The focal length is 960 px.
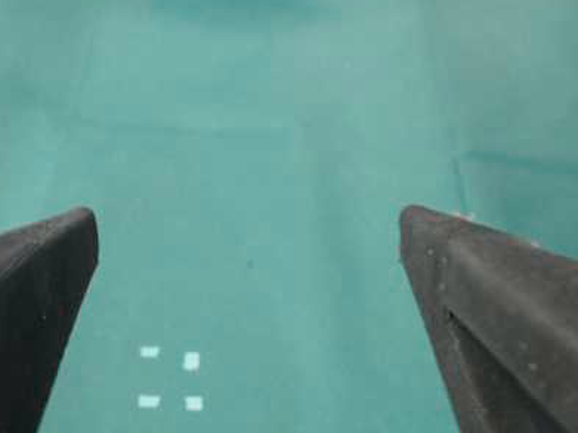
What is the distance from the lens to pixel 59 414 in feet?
1.368

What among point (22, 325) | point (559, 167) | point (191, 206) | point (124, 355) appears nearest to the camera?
point (22, 325)

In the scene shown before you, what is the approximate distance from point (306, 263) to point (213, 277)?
0.166 feet

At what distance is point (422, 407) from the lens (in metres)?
0.449

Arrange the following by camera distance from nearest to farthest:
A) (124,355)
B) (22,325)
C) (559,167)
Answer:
(22,325) < (124,355) < (559,167)

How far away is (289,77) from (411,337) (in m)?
0.218

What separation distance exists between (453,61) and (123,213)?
271 mm

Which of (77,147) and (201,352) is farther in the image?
(77,147)

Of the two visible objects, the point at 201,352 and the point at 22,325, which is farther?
the point at 201,352

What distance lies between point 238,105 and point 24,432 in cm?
47.9

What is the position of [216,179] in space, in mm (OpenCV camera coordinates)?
(-41, -21, 542)

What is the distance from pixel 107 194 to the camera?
1.705 feet

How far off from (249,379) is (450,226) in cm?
32.1

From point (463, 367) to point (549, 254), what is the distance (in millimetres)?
20

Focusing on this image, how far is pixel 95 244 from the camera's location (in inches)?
6.14

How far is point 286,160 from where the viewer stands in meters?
0.562

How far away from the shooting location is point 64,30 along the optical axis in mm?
627

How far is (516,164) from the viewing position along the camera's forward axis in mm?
588

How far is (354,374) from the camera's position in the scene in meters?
0.457

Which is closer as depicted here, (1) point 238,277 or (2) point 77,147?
(1) point 238,277

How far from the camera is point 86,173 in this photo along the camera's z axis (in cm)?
52.9

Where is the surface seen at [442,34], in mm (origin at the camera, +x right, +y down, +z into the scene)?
(109, -129, 682)

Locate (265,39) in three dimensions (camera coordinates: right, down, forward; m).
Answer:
(-0.016, -0.121, 0.651)
